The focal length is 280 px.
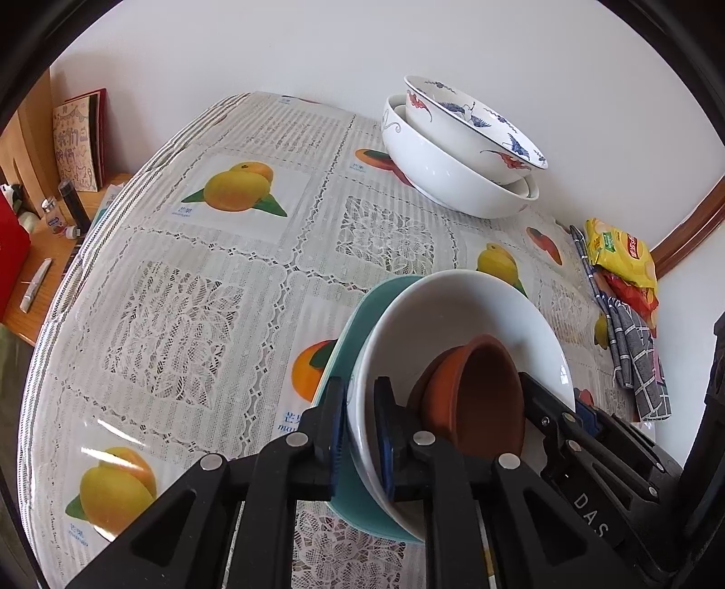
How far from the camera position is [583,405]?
0.115 meters

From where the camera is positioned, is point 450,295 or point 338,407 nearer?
point 338,407

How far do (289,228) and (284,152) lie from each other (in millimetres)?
107

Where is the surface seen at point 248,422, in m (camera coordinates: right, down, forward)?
(-0.058, 0.056, 0.131)

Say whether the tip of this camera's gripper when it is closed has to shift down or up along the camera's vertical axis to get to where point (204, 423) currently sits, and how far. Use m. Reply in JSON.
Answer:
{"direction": "down", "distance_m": 0.022}

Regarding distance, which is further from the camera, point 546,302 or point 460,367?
point 546,302

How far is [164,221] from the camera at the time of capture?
162 mm

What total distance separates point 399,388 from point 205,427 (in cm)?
10.1

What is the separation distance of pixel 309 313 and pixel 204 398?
8.0cm

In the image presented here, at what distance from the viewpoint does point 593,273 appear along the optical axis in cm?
35.5

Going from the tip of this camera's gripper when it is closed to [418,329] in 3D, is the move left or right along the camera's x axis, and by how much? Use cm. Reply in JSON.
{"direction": "right", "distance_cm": 2.7}

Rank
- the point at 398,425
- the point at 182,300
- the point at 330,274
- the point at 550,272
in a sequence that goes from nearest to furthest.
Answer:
the point at 398,425, the point at 182,300, the point at 330,274, the point at 550,272

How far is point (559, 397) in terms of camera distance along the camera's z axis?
11.6 centimetres

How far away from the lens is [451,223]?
0.258 meters

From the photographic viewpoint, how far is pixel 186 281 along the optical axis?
0.151 meters

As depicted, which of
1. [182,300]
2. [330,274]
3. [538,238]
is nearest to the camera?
[182,300]

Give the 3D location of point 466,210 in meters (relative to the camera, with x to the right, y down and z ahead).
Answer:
(0.105, -0.103, 0.243)

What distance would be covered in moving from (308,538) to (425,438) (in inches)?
3.98

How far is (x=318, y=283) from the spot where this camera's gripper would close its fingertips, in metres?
0.079

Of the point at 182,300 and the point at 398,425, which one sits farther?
the point at 182,300

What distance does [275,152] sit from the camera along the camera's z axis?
0.229 m

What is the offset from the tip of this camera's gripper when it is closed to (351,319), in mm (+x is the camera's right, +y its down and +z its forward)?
(-3, -33, 2)

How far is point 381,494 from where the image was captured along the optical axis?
0.247 feet

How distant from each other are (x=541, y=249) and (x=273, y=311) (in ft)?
1.159

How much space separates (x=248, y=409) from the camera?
0.134 metres

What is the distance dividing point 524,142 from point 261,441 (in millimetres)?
402

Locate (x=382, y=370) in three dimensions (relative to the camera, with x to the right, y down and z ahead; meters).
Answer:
(0.010, 0.022, 0.111)
